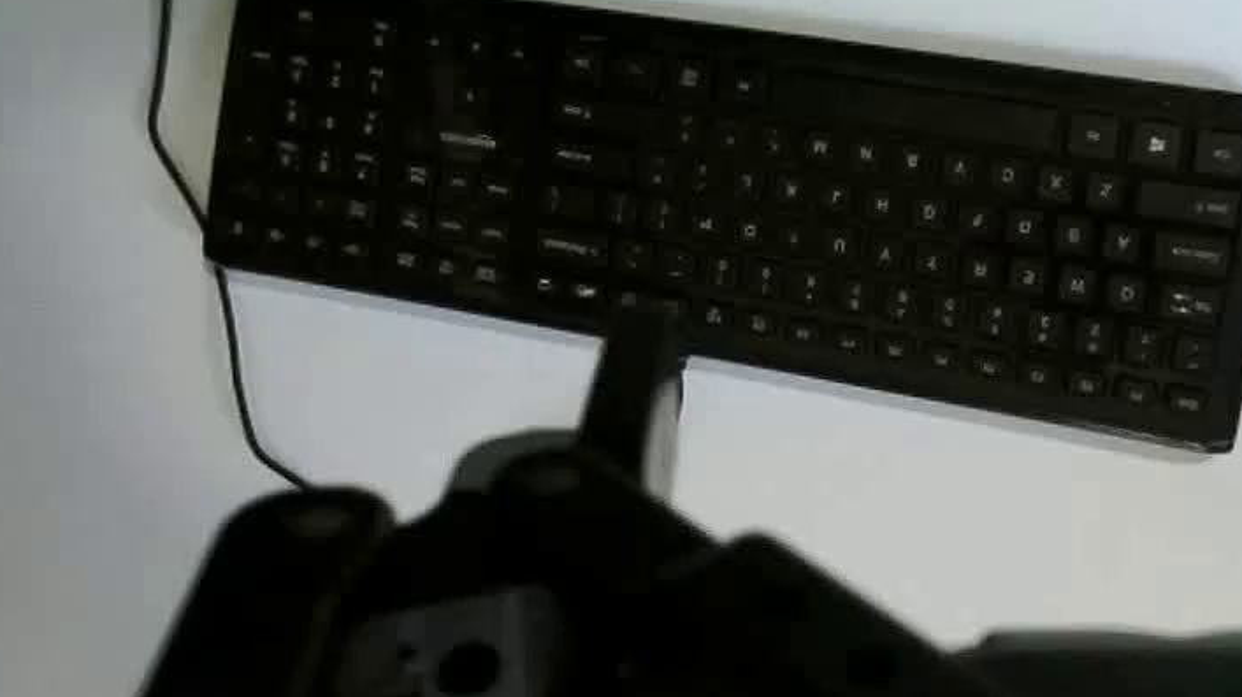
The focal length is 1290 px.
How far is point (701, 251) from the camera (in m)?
0.537
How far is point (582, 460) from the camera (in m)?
0.119
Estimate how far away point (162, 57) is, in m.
0.608
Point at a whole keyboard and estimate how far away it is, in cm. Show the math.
Position in the image: (763, 195)
Edges: (715, 359), (765, 32)
Size in pixels = √((765 - 715)² + (359 - 32)²) = 331 px
Physical size ≈ 13.7 cm
Distance = focal length × physical size / size in pixels = 1290 × 13.7 / 331 = 53.4 cm
